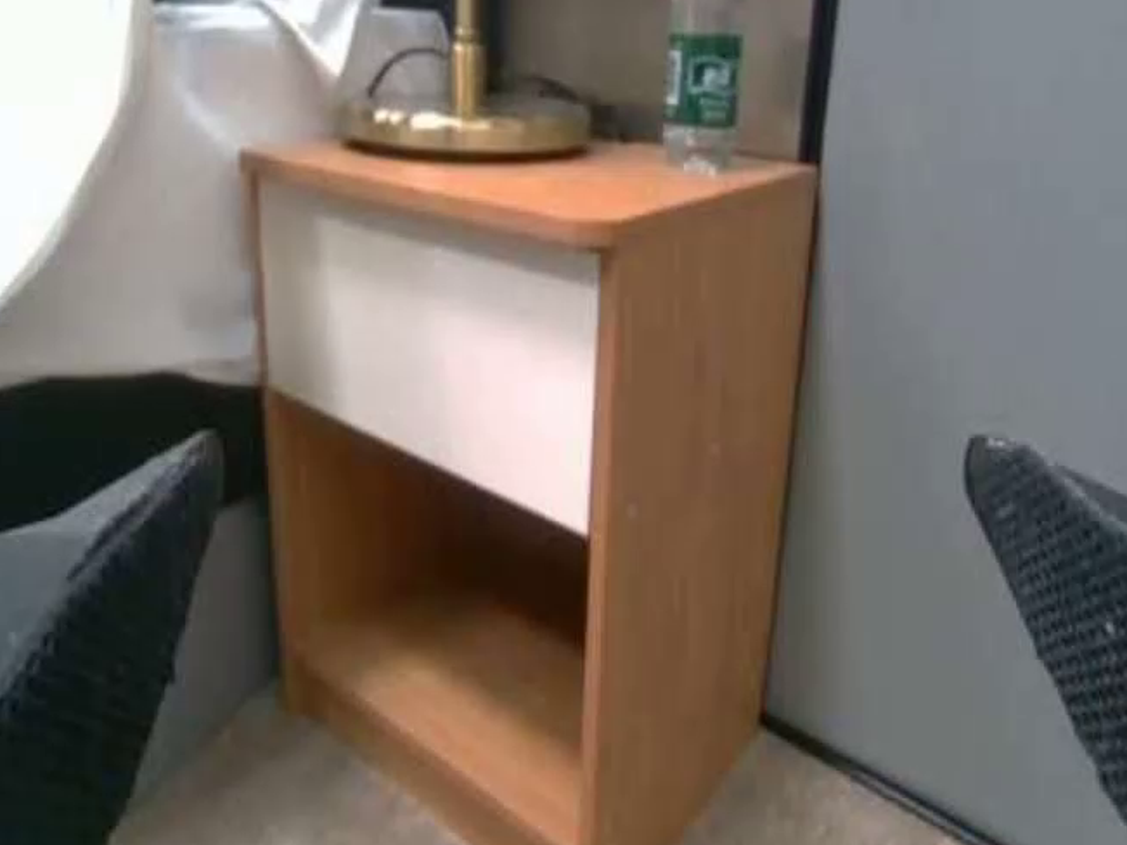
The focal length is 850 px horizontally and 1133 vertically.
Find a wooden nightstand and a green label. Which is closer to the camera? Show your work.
Wooden nightstand: at (532, 367), depth: about 53.7 cm
Green label: at (705, 59), depth: about 63.7 cm
Depths: 53.7 < 63.7
Closer: wooden nightstand
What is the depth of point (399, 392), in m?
0.63
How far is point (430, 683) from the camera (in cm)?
83.5
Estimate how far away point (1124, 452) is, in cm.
62.4
